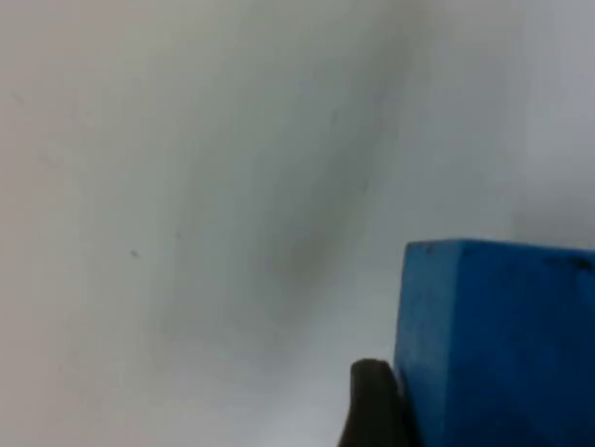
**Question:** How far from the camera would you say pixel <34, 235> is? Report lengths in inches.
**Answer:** 7.3

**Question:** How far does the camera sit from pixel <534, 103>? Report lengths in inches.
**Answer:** 7.3

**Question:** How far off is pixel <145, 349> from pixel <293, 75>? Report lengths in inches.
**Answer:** 3.8

